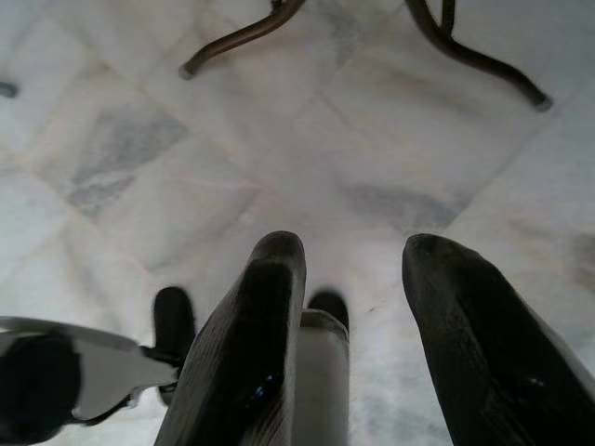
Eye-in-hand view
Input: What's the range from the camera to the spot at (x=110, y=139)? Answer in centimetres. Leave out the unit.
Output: 71.4
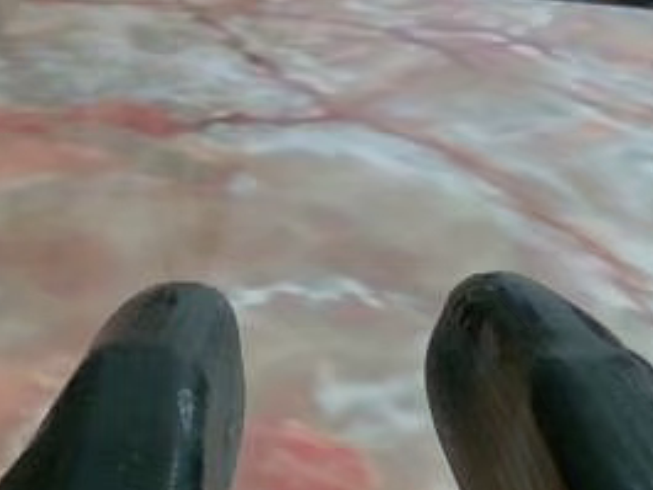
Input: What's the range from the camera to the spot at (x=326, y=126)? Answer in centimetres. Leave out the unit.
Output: 53.8
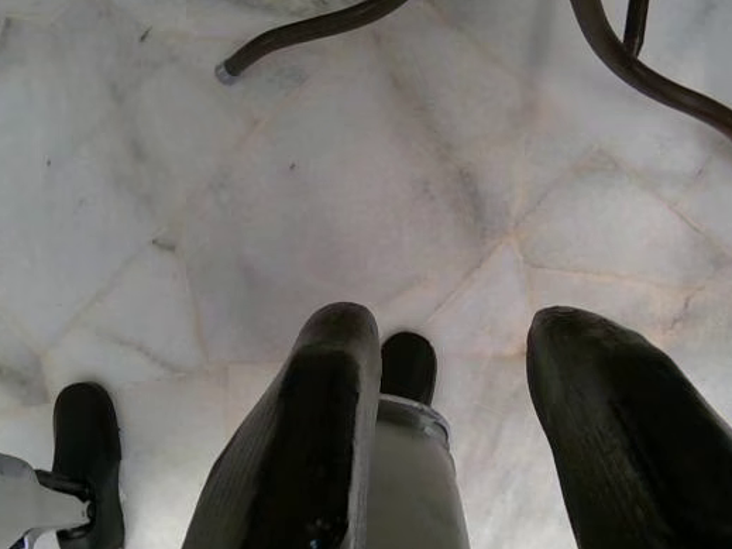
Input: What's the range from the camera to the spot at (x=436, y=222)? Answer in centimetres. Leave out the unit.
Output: 65.3
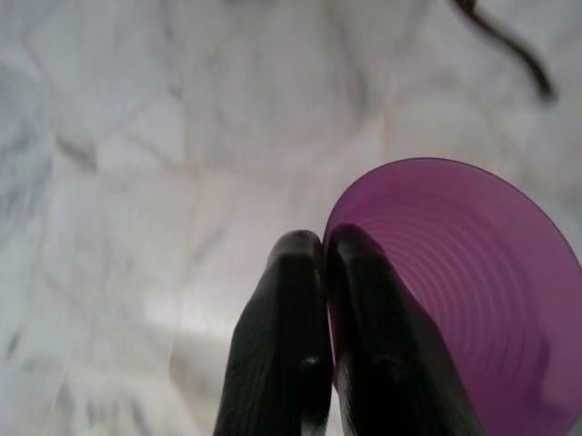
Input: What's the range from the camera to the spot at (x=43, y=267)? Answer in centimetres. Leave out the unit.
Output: 75.9
